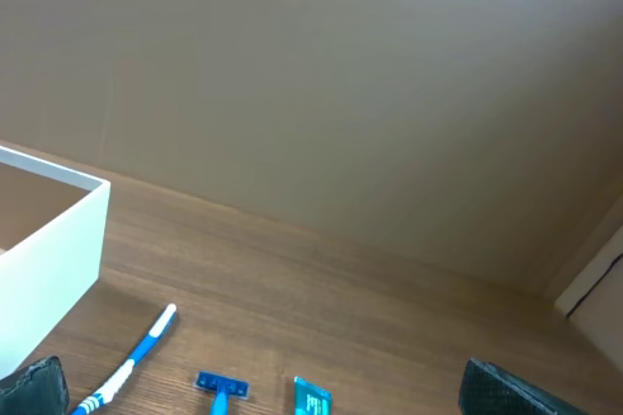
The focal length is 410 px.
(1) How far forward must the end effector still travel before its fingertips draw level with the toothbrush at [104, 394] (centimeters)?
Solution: roughly 13.1 centimeters
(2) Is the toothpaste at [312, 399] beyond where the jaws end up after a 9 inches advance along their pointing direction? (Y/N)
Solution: N
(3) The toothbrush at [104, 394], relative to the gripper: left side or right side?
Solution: left
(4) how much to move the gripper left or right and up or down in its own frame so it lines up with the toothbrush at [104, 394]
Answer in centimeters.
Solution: 11.4 centimeters to the left / 14.5 centimeters down
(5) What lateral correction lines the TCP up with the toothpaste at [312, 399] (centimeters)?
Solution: 3.0 centimeters to the right
